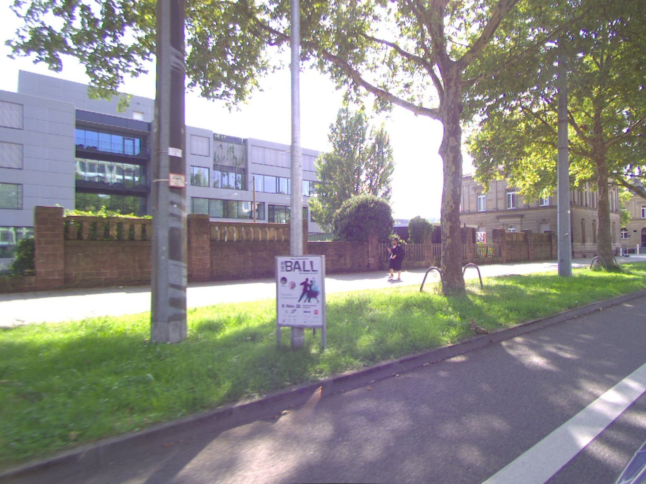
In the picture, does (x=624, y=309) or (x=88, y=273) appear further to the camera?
(x=88, y=273)

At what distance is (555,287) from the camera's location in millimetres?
11220

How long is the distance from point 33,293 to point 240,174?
1736 inches

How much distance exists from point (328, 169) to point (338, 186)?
2.63 metres

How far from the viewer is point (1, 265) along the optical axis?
12.3 metres

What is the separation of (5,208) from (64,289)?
34.9m

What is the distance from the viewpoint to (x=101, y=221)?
13714mm

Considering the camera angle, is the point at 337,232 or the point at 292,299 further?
the point at 337,232

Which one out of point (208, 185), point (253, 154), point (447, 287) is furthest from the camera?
point (253, 154)

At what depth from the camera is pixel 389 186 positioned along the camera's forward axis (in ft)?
116

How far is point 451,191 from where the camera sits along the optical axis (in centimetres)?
1097

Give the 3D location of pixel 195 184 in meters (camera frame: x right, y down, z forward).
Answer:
(-15.78, -6.85, 50.43)

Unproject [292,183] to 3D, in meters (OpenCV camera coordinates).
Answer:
(-0.39, -0.74, 5.28)

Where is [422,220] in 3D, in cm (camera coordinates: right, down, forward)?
(602, -128, 2385)

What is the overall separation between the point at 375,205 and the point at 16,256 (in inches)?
592

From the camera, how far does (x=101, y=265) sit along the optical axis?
13.6 m

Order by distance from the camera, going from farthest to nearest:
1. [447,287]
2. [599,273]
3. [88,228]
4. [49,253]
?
[599,273]
[88,228]
[49,253]
[447,287]

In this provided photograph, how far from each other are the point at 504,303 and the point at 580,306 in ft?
5.61

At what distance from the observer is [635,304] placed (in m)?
9.15

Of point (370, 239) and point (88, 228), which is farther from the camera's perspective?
point (370, 239)

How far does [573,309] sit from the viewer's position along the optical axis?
26.0 feet

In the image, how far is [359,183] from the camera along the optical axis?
117ft

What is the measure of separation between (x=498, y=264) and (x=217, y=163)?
125 ft
